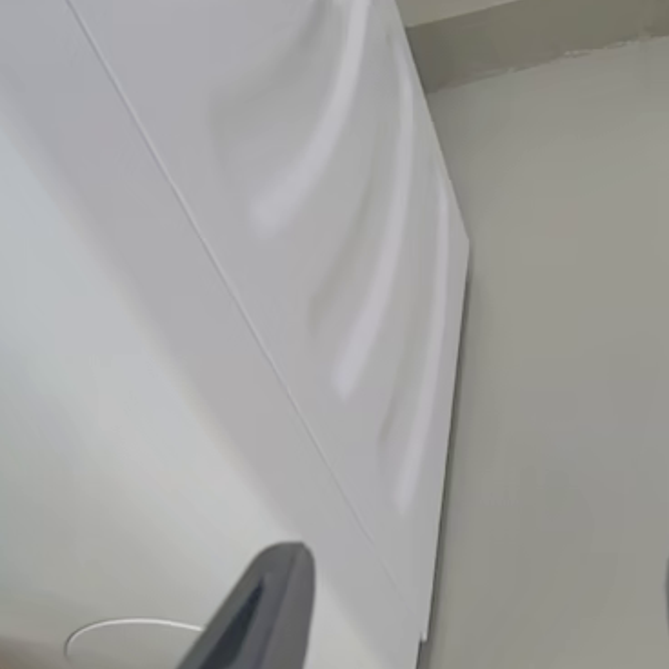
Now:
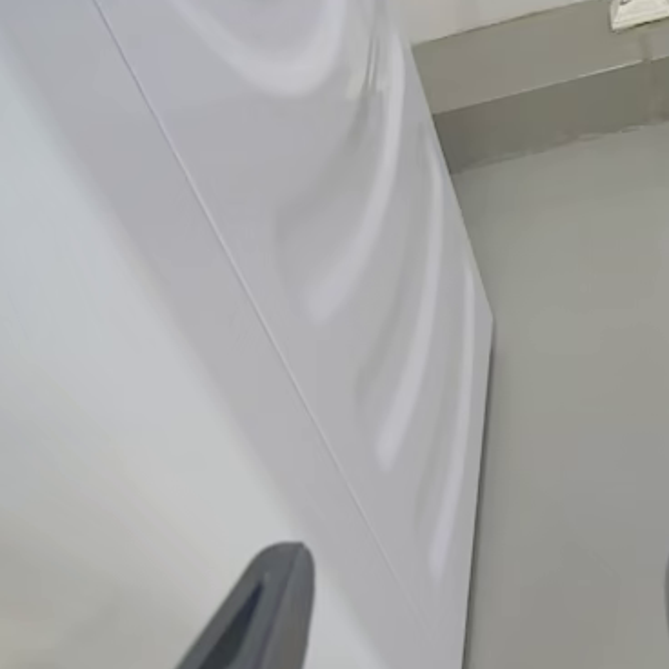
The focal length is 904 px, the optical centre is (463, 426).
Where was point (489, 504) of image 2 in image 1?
[462, 439]
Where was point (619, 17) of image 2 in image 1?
out of view
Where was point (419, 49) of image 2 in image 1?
out of view
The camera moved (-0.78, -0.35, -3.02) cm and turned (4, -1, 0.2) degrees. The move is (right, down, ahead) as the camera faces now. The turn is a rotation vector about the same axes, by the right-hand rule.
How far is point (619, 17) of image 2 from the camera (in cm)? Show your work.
Same point in image 1: out of view, so can't triangulate
Depth: about 96.0 cm
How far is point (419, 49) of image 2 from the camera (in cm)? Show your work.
Same point in image 1: out of view, so can't triangulate
Depth: about 108.4 cm
